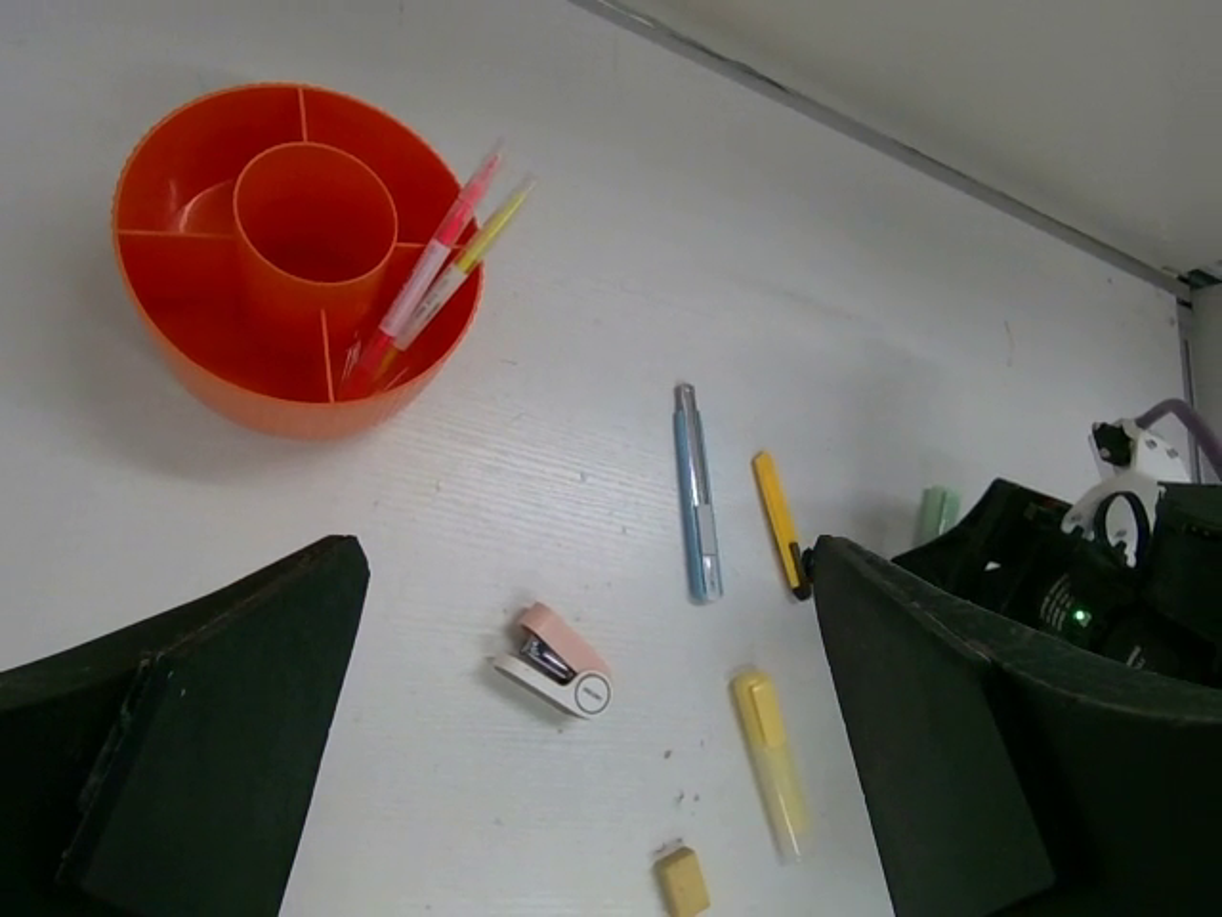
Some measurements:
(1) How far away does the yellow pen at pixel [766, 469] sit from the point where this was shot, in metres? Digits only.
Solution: 0.508
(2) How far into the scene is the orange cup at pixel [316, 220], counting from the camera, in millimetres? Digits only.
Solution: 331
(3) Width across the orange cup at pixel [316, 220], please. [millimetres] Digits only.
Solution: 62
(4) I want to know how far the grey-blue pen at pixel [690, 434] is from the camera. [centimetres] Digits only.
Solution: 48.6
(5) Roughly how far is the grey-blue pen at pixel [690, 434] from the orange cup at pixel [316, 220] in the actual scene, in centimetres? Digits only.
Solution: 25.4
